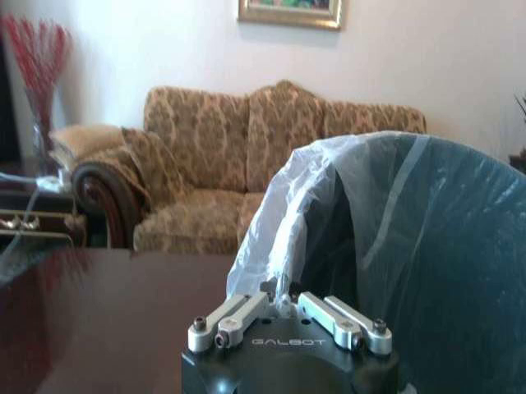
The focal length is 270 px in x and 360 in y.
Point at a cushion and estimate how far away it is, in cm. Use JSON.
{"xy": [200, 223], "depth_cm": 139.6}
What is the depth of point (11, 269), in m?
1.49
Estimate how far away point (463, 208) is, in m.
0.24
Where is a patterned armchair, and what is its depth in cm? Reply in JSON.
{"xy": [185, 182], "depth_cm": 182.0}
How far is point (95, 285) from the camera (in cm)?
79.8
